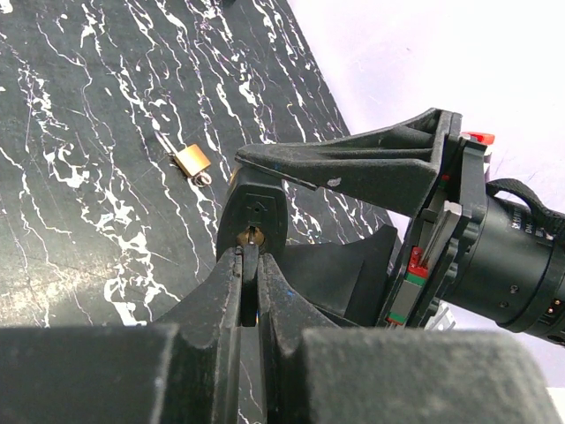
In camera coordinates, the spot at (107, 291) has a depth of 33.0 cm.
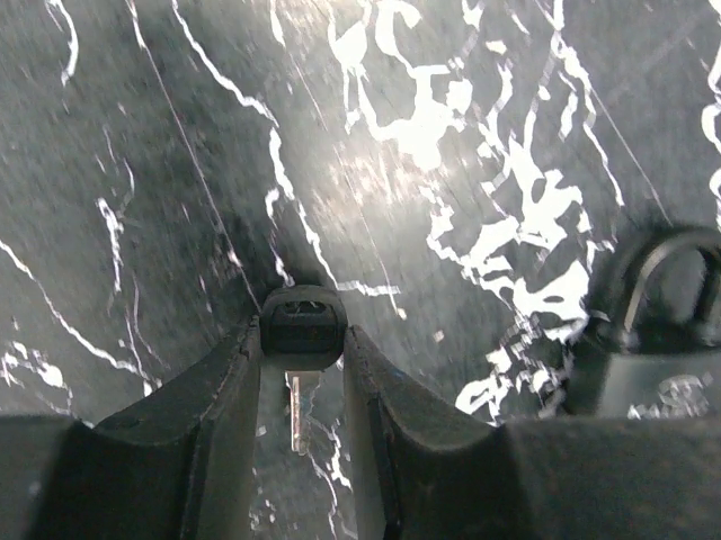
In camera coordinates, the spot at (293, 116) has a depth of 13.0 cm.
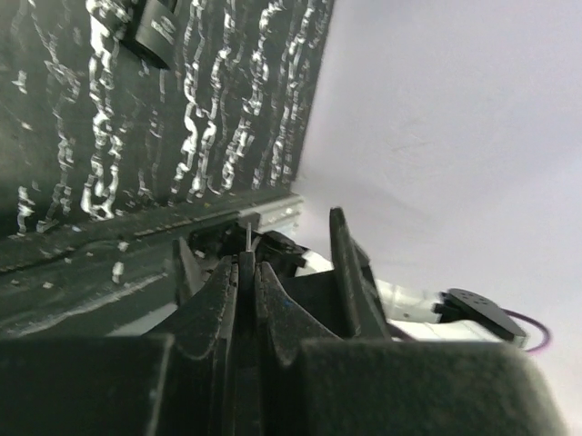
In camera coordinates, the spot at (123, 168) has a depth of 41.1 cm.
